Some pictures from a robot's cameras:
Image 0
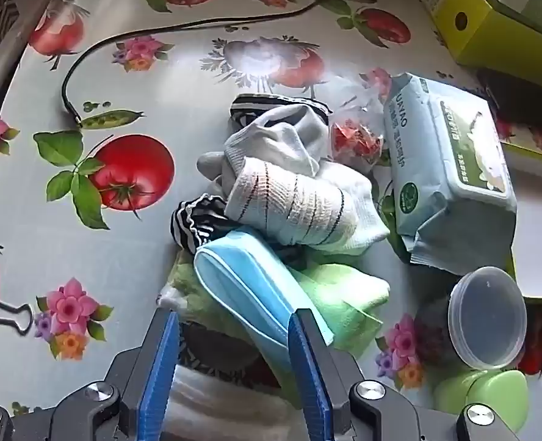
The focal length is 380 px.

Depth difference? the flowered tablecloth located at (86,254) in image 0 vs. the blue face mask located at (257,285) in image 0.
approximately 53 mm
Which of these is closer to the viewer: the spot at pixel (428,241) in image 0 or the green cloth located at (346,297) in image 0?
the green cloth located at (346,297) in image 0
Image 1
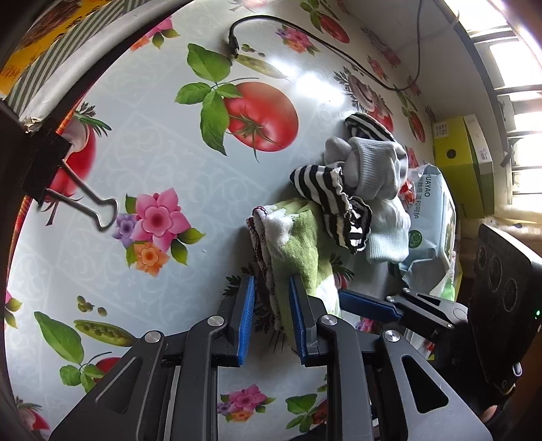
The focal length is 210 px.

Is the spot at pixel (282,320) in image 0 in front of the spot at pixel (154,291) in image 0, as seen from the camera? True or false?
true
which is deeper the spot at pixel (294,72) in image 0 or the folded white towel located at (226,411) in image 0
the spot at pixel (294,72) in image 0
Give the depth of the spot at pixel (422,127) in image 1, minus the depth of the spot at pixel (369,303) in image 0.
105 mm
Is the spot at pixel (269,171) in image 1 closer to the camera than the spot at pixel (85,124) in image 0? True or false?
true
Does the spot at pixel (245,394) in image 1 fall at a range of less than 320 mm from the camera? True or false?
true
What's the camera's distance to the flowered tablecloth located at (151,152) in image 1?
approximately 118 mm
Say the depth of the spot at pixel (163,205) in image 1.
approximately 123 mm
